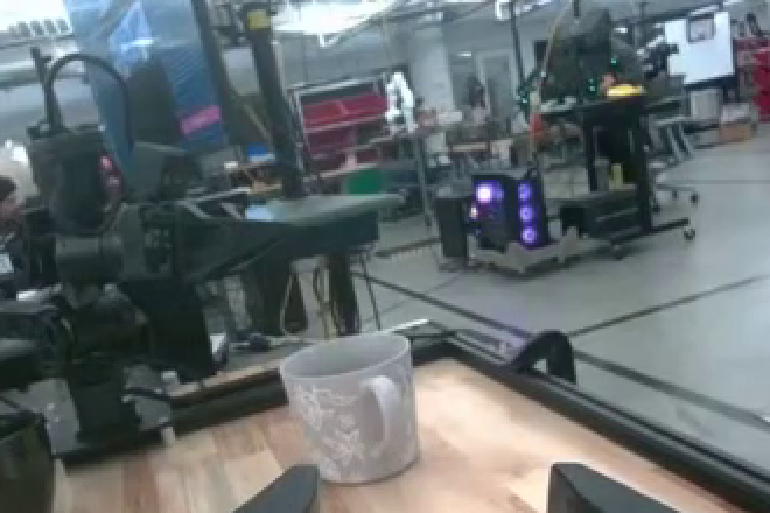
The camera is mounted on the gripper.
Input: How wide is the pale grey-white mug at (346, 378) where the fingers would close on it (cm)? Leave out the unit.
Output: 8.8
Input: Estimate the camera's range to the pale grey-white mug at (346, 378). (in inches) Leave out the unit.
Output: 21.4
